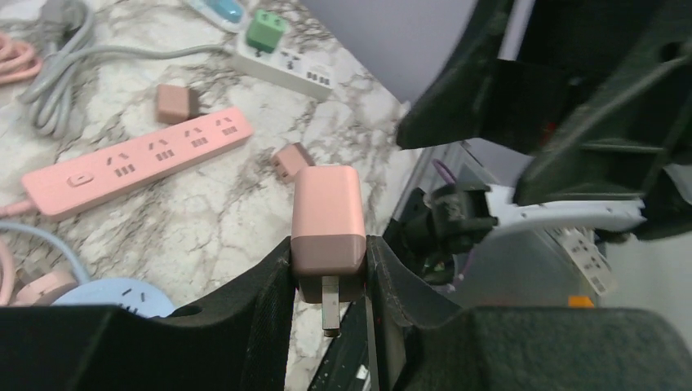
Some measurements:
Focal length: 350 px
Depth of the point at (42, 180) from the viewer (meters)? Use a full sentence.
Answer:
Looking through the camera, the point at (42, 180) is about 0.306m away.
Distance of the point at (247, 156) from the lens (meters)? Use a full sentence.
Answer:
In this image, the depth of the point at (247, 156) is roughly 0.462m.
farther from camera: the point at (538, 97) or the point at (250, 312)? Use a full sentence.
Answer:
Between the point at (250, 312) and the point at (538, 97), the one that lies farther from the camera is the point at (538, 97).
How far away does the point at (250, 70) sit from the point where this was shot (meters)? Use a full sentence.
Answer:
The distance between the lens and the point at (250, 70) is 0.507m.
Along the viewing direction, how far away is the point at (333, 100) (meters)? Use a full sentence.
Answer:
The distance between the lens and the point at (333, 100) is 0.595m.
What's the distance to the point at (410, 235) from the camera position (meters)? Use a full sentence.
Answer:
The z-distance from the camera to the point at (410, 235) is 0.532m.
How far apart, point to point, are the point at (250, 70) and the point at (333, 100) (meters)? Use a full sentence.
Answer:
The point at (250, 70) and the point at (333, 100) are 0.147m apart.
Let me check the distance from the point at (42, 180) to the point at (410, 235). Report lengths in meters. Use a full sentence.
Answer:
The point at (42, 180) and the point at (410, 235) are 0.430m apart.
